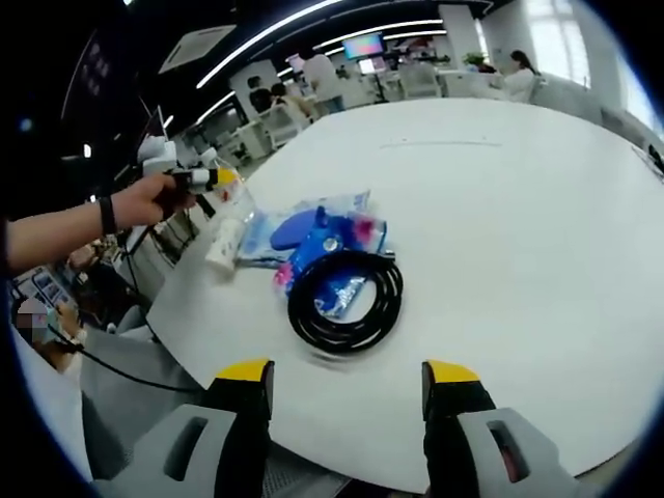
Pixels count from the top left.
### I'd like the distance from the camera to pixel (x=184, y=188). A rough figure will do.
Depth: 11 in.

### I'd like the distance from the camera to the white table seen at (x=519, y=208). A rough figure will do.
Depth: 9 in.

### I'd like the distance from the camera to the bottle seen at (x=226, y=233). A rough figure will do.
Depth: 12 in.

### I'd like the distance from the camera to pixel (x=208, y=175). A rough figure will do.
Depth: 12 in.

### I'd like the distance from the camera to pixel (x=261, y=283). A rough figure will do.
Depth: 12 in.

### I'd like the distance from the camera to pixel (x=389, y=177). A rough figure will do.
Depth: 14 in.

